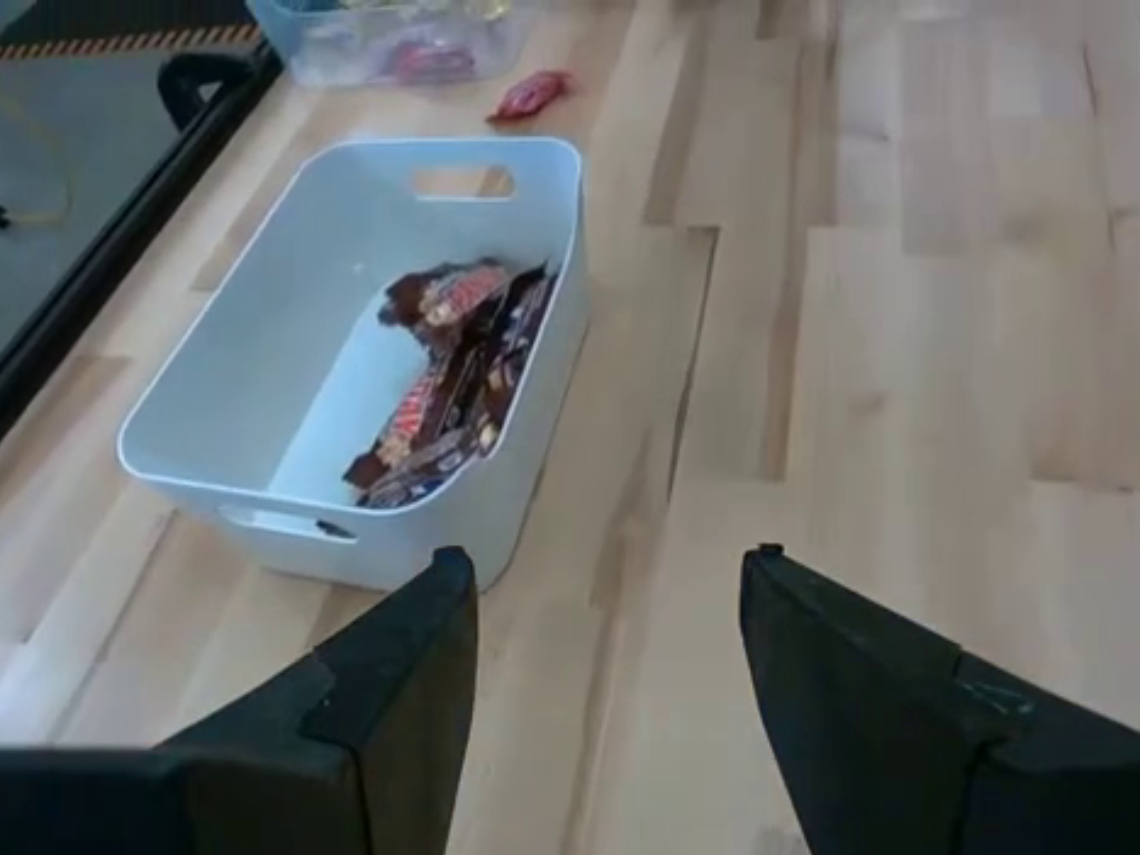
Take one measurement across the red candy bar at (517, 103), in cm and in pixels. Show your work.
Actual size ≈ 6.1 cm
Edges: (488, 121), (568, 73)
Size in pixels = √((568 − 488)² + (121 − 73)²) = 93 px
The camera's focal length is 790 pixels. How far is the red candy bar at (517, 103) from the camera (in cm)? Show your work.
Distance from the camera = focal length × actual size / size in pixels = 790 × 6.1 / 93 = 51.8 cm
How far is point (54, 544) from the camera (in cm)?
37.1
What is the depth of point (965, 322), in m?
0.341
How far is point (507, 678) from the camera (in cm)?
28.9
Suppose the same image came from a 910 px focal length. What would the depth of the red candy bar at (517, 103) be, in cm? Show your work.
Distance from the camera = focal length × actual size / size in pixels = 910 × 6.1 / 93 = 59.7 cm
